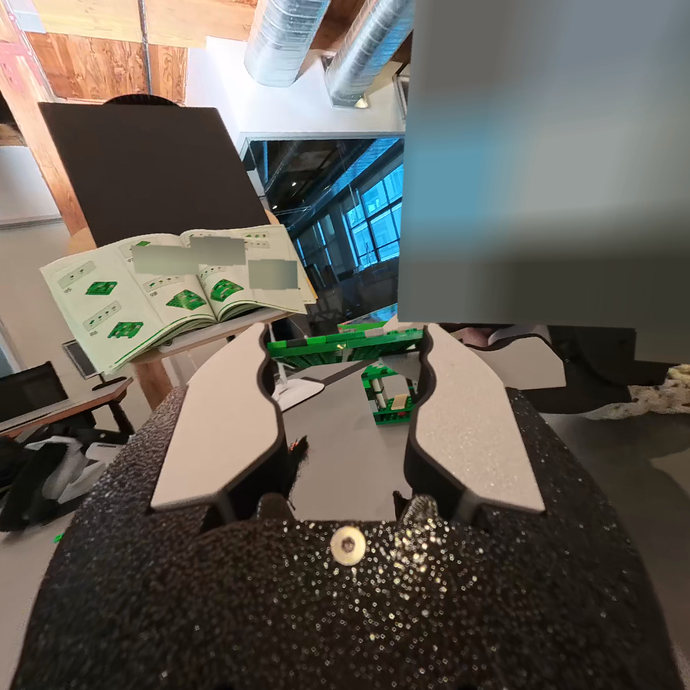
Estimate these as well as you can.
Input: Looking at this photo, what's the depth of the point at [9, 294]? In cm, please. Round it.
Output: 277 cm
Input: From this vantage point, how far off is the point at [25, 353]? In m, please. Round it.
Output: 2.82 m
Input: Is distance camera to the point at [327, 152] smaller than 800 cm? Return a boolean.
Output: True
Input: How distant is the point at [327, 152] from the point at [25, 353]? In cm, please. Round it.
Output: 446 cm
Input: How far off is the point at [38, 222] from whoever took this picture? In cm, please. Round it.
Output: 289 cm
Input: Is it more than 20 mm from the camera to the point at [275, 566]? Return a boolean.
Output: True
